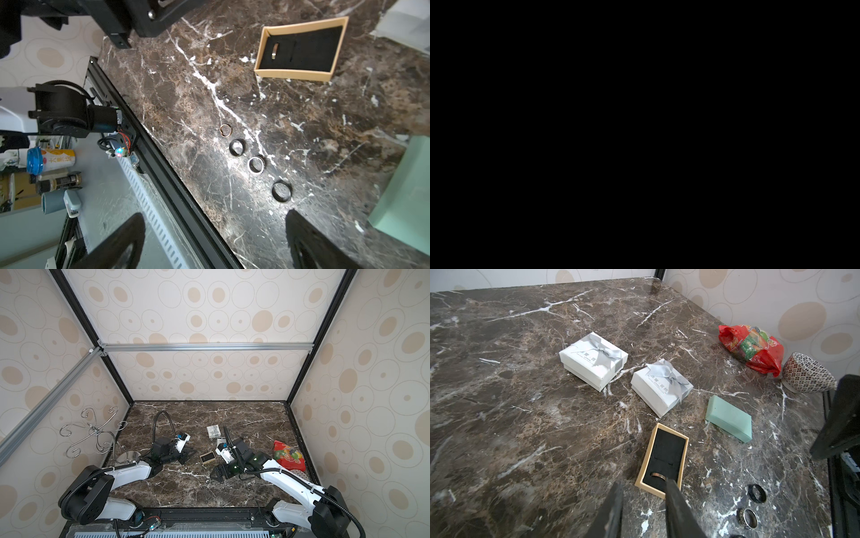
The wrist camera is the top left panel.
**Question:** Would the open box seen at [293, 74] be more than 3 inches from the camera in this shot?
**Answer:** Yes.

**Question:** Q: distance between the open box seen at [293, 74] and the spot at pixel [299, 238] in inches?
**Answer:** A string stretched from the open box seen at [293, 74] to the spot at pixel [299, 238] would measure 5.7 inches.

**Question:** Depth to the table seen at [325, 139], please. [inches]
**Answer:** The table seen at [325, 139] is at a depth of 6.4 inches.

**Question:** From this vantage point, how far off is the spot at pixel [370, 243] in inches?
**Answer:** Seen from the camera, the spot at pixel [370, 243] lies at a depth of 5.6 inches.

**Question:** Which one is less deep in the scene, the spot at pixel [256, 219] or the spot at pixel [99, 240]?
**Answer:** For the spot at pixel [256, 219] versus the spot at pixel [99, 240], closer to the camera is the spot at pixel [256, 219].

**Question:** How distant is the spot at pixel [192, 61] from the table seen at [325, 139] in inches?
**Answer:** distance from the table seen at [325, 139] to the spot at pixel [192, 61] is roughly 9.0 inches

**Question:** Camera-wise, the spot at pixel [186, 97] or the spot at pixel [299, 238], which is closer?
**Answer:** Of the spot at pixel [186, 97] and the spot at pixel [299, 238], the shallower in depth is the spot at pixel [299, 238].

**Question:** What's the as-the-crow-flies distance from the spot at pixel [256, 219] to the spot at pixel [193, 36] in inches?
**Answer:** The spot at pixel [193, 36] lies at a distance from the spot at pixel [256, 219] of about 11.5 inches.

